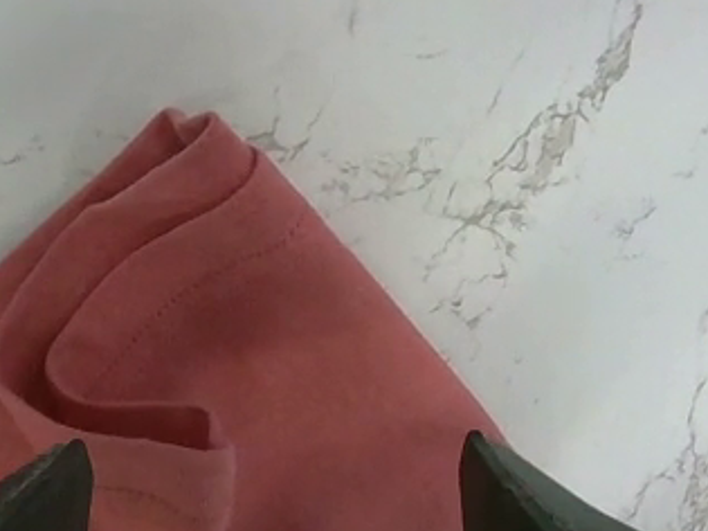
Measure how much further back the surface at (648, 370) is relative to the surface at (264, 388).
about 8.9 cm

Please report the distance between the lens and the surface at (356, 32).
about 22.3 cm

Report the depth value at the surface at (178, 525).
about 18.0 cm

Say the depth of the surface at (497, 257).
about 25.5 cm

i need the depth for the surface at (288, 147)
about 21.5 cm

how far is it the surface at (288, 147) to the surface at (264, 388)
about 5.8 cm

